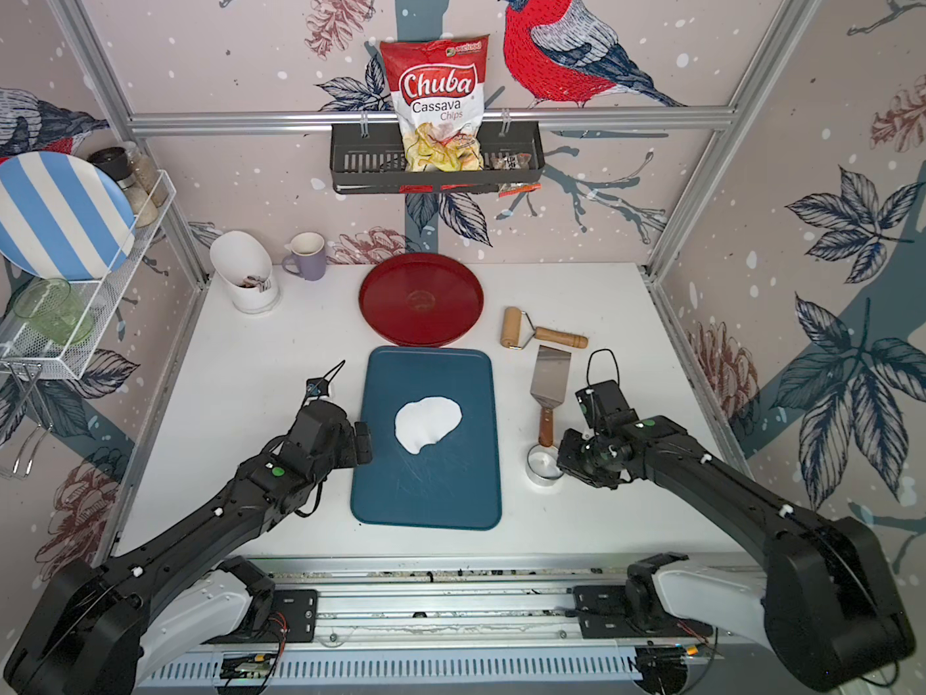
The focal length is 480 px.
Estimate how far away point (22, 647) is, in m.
0.42
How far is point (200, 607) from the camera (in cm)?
56.2
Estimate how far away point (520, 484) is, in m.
0.89
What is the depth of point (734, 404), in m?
1.00
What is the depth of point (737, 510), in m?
0.49
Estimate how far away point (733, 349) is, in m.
0.99
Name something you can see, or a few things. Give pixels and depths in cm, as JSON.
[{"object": "spice jar dark lid", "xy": [117, 163], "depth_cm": 80.2}, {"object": "purple mug", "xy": [307, 258], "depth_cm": 116.4}, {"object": "spice jar silver lid", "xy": [145, 173], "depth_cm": 86.9}, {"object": "blue striped plate", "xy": [62, 216], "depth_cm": 74.8}, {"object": "green glass cup", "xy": [50, 305], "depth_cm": 71.9}, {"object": "white cutlery holder", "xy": [243, 259], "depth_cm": 109.9}]
